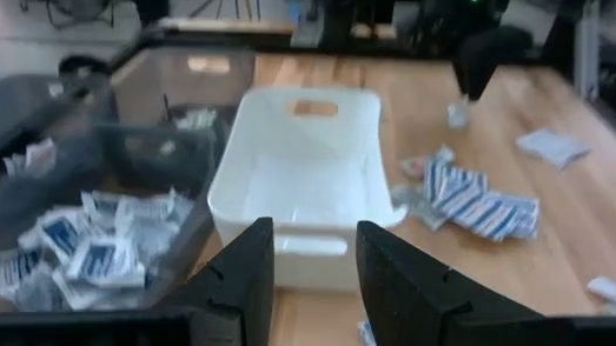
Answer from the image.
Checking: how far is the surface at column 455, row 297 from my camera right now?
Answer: Depth: 6.6 cm.
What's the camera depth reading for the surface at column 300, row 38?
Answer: Estimated at 69.9 cm.
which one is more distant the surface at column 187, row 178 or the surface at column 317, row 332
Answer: the surface at column 187, row 178
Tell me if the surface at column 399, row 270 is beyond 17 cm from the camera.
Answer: No.
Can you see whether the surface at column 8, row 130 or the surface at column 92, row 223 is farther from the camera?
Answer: My answer is the surface at column 8, row 130.
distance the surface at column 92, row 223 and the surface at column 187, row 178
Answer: About 9.2 cm, straight-line.
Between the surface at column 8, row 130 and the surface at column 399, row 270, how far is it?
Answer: Roughly 51.0 cm.
